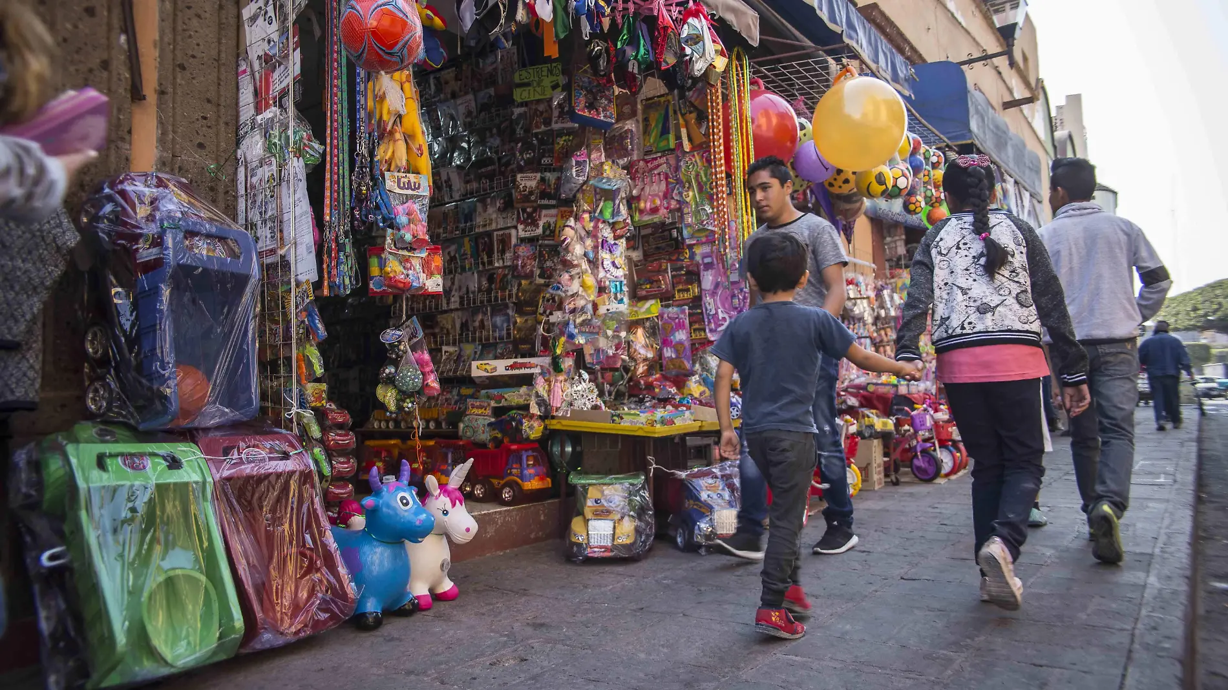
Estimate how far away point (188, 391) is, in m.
2.951
